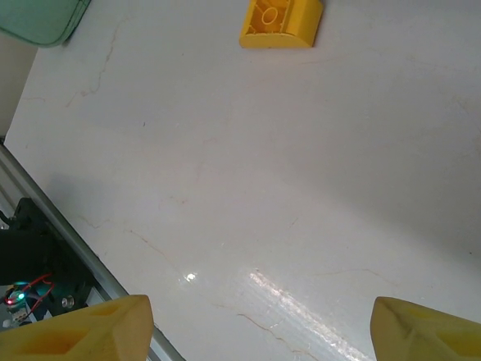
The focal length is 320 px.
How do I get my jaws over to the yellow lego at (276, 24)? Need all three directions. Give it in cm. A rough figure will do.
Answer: 1 centimeter right, then 8 centimeters up, then 20 centimeters forward
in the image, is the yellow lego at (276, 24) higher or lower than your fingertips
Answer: higher
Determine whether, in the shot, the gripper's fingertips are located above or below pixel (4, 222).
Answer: below
